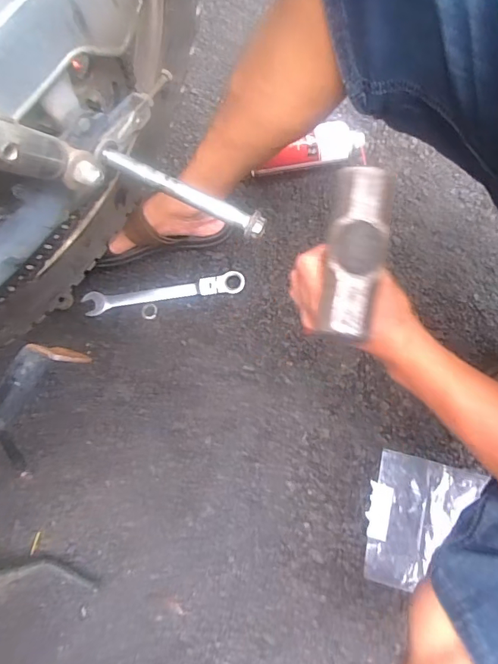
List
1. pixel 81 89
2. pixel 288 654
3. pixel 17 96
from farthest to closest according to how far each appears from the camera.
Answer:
pixel 288 654
pixel 81 89
pixel 17 96

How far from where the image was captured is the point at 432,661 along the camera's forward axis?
1.307ft

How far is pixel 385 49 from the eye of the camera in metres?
0.352

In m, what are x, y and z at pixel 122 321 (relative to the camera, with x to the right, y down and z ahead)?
(-0.188, -0.020, 0.703)

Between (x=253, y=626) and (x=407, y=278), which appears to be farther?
(x=407, y=278)

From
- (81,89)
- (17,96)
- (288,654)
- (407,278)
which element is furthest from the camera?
(407,278)

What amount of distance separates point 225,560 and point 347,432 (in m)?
0.229

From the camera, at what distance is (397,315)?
0.384 m

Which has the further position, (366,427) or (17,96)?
(366,427)

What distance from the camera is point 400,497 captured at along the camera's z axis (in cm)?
63.0

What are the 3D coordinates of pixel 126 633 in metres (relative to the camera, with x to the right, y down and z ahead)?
(-0.149, 0.368, 0.618)

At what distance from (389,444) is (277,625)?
0.265 metres

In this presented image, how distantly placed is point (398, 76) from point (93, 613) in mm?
696

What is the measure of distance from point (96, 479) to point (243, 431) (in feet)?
0.679

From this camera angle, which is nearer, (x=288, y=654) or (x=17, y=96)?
(x=17, y=96)

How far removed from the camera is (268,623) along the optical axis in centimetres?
61.5

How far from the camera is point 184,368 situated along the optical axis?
68.1 cm

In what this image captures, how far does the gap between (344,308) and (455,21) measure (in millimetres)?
234

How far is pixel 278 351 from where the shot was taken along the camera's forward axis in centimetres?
68.9

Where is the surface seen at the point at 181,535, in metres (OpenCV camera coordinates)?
(-0.086, 0.260, 0.635)

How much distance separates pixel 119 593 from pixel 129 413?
219 mm

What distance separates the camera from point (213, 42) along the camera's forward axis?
0.811m

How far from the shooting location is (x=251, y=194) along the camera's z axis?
29.40 inches
